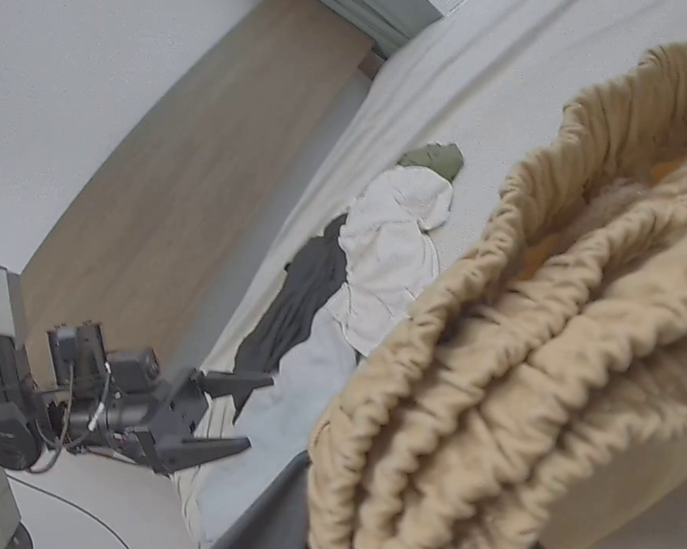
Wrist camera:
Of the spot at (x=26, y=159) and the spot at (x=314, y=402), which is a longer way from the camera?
spot at (x=26, y=159)
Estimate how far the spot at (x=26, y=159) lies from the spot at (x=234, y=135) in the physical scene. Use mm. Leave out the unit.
548
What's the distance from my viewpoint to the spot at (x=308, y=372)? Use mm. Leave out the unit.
491
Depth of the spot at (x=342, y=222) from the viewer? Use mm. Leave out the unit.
600
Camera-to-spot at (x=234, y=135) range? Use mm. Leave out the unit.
1054
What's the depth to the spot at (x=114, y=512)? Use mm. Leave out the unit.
807
